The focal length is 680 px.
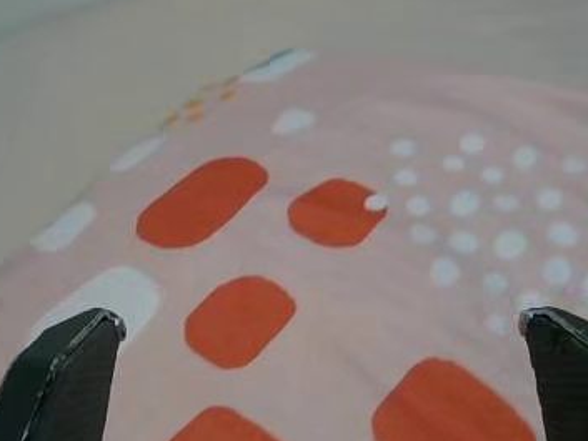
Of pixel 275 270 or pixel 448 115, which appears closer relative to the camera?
pixel 275 270

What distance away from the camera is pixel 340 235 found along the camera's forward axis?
12.19 inches

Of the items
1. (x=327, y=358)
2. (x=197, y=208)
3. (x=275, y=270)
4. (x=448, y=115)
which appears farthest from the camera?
(x=448, y=115)

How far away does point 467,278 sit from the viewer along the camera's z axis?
11.50 inches

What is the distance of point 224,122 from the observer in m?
0.393

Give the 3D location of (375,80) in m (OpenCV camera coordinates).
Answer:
(0.048, -0.083, 0.407)

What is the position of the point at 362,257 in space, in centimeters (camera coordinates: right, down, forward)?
(3.0, 1.7, 30.0)

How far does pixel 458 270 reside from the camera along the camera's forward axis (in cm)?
29.5

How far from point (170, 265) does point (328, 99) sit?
0.150m

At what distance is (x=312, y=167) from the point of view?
1.134ft

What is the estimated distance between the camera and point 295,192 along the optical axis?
1.090ft

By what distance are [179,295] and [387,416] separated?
0.336ft

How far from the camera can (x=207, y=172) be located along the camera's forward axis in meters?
0.352

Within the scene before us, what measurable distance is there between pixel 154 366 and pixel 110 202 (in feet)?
0.384

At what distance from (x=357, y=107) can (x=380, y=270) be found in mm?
123

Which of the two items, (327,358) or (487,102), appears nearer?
(327,358)

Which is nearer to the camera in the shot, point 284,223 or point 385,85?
point 284,223

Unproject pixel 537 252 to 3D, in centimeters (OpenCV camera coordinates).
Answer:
(10.9, 1.5, 30.3)

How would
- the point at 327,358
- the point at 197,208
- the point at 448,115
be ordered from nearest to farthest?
the point at 327,358, the point at 197,208, the point at 448,115

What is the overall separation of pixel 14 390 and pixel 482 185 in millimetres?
282

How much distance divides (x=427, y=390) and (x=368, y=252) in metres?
0.070

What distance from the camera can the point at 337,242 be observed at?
30.7 centimetres

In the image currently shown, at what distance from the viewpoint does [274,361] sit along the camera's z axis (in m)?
0.264
